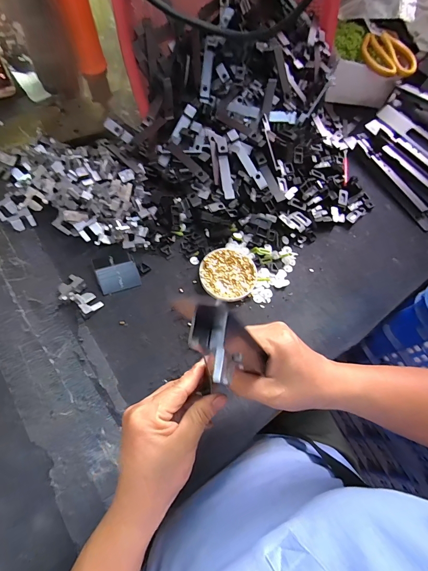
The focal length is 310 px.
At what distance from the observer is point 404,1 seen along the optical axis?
0.512 m

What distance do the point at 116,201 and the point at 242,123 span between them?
236mm

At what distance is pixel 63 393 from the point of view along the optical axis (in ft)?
1.117

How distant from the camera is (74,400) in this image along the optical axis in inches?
13.30

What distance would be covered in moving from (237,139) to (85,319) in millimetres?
343

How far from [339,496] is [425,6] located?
0.831 metres

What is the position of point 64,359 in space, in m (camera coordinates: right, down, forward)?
(-0.175, 0.086, 0.357)

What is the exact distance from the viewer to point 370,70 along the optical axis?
54.6cm

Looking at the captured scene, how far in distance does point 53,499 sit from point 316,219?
47.5 cm

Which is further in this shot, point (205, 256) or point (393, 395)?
point (205, 256)

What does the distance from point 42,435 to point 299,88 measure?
0.617 meters

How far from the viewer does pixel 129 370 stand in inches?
14.04

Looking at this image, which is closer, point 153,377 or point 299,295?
point 153,377

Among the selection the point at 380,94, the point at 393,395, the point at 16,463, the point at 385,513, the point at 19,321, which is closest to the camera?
the point at 385,513

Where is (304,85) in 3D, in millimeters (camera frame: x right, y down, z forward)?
(155, -345, 527)

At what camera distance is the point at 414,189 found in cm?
51.0

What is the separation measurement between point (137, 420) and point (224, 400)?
0.246 feet

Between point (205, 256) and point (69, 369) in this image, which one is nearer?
point (69, 369)

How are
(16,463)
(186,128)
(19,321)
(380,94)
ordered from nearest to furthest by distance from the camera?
(16,463), (19,321), (186,128), (380,94)

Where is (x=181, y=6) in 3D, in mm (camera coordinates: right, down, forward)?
(-52, -452, 494)

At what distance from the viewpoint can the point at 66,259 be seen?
1.364 feet

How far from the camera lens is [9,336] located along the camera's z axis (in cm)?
36.3

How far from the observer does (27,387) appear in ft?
1.110
